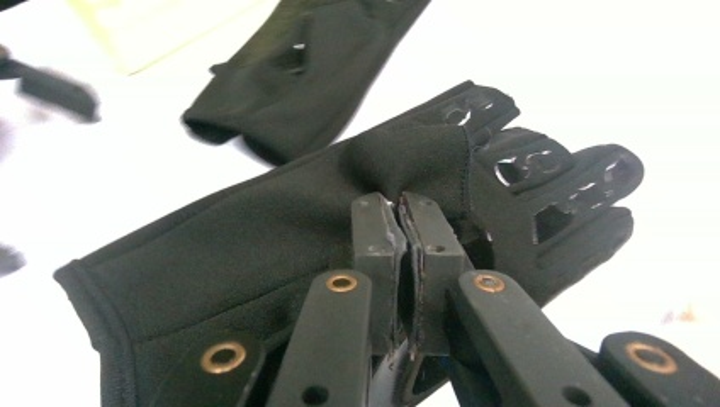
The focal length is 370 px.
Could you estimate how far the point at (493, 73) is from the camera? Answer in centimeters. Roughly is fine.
Its depth is about 22 cm.

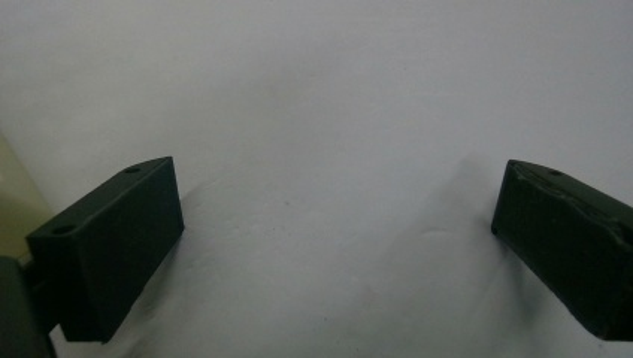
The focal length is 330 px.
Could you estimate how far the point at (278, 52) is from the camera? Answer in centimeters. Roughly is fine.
Its depth is about 13 cm.

